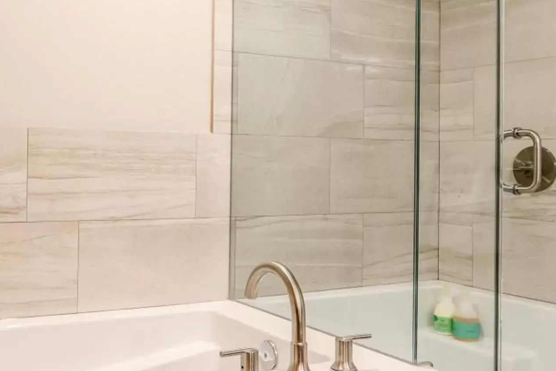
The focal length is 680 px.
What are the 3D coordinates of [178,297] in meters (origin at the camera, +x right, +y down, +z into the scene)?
(-0.36, 0.39, 2.41)

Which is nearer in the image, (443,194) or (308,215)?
(443,194)

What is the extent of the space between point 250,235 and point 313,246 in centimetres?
31

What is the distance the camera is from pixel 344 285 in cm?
212

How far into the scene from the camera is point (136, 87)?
2.27m

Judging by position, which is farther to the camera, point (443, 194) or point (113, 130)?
point (113, 130)

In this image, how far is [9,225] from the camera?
2.04 m

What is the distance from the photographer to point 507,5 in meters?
2.02

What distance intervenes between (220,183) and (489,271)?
959 mm

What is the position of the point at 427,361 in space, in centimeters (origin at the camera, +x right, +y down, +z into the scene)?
(37, 45, 189)

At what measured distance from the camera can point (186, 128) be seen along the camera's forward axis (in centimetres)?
241

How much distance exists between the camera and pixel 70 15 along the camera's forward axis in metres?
2.12

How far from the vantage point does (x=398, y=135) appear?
1.90 metres

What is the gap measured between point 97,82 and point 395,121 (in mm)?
964

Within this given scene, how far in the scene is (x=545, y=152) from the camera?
2.31m

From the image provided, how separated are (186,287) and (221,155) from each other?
0.49m

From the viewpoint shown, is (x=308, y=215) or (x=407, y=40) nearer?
(x=407, y=40)

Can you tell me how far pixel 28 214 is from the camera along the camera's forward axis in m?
2.07

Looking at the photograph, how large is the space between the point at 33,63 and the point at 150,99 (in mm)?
431

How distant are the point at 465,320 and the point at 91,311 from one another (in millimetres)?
1136

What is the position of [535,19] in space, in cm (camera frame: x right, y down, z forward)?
(76, -51, 222)
